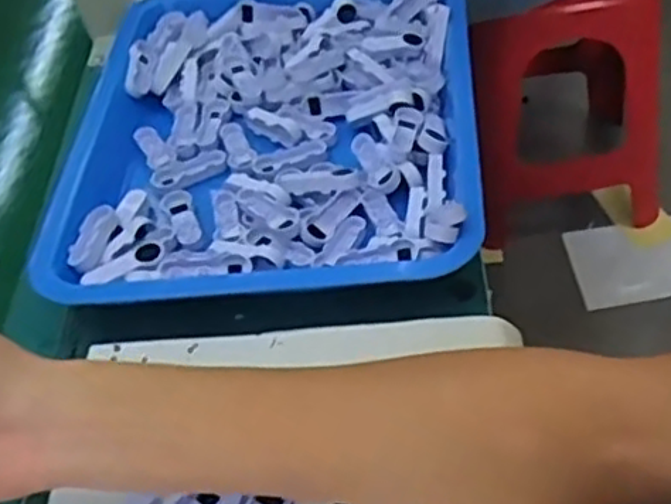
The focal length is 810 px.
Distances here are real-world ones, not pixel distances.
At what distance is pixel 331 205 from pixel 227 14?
23.1cm

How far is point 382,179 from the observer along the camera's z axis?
1.724 ft

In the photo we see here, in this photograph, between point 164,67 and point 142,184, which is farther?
point 164,67

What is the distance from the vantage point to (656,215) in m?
1.419

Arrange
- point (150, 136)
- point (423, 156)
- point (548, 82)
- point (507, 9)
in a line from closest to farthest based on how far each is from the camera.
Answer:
point (423, 156) < point (150, 136) < point (507, 9) < point (548, 82)

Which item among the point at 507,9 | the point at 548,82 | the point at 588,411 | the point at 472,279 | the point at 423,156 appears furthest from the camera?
the point at 548,82

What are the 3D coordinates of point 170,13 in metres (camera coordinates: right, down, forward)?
(-0.123, -0.181, 0.681)

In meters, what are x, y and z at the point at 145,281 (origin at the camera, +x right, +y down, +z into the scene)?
(-0.105, 0.018, 0.480)

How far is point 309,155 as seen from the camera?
1.843ft

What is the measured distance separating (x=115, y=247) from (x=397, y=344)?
18.6 cm

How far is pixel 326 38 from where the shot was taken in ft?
2.063

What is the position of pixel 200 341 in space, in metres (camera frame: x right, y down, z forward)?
(-0.076, 0.052, 0.475)

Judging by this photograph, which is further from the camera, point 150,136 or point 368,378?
point 150,136

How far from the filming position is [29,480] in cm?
35.1

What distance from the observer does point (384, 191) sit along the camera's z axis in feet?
1.709

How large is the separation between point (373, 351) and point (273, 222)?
0.352 feet

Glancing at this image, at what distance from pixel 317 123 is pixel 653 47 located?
877 mm

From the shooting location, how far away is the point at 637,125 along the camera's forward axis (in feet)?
4.382

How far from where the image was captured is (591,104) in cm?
164.1

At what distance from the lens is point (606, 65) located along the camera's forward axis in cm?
150.1

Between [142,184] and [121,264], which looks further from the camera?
[142,184]

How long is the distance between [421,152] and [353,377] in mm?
220

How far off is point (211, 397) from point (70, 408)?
0.181 ft
